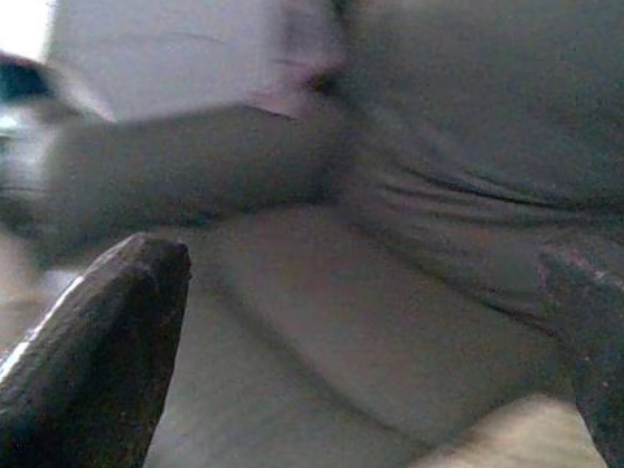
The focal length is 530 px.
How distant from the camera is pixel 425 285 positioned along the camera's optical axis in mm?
814

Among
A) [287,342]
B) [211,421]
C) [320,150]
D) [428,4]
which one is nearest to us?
[211,421]

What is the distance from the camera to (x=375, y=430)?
573 mm

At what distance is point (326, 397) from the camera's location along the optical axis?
0.613 metres

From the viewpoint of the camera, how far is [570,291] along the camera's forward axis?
0.289 ft

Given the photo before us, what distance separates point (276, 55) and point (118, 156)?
360mm

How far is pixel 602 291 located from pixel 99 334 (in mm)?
71

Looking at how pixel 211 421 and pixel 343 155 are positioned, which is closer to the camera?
pixel 211 421

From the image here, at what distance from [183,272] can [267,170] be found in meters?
0.868

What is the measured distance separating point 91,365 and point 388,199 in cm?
83.5

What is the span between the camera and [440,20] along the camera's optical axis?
80.5 cm

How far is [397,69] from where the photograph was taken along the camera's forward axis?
873 mm

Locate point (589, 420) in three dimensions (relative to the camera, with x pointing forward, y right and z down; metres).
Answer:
(0.084, 0.044, 0.030)

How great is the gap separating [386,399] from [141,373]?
567mm

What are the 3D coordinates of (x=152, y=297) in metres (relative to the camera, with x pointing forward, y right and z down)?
(0.082, -0.024, 0.010)

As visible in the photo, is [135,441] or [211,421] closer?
[135,441]

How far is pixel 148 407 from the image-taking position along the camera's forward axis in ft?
0.264

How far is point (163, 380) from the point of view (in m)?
0.086

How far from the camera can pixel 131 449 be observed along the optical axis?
0.076 metres

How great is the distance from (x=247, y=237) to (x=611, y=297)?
2.699 ft

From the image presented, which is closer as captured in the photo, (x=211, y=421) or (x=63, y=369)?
(x=63, y=369)

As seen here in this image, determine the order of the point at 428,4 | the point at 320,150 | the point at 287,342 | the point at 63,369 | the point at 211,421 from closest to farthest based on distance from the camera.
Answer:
the point at 63,369, the point at 211,421, the point at 287,342, the point at 428,4, the point at 320,150

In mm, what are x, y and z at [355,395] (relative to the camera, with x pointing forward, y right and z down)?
(613, 51, 186)
